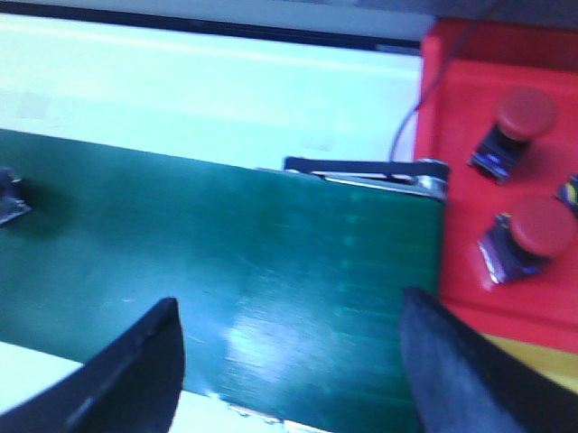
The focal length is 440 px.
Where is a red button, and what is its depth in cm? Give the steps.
Location: (543, 225)
Opposite edges: (521, 246), (563, 204)
Apparent size = √((563 - 521)² + (246 - 204)²) = 59 px
Real size ≈ 3.6 cm
Distance from the camera = focal length × real size / apparent size = 440 × 3.6 / 59 = 26.8 cm
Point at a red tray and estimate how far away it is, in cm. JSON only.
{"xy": [533, 310], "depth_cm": 32.2}
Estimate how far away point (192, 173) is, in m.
0.31
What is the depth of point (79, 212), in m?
0.31
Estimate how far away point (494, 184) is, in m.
0.36
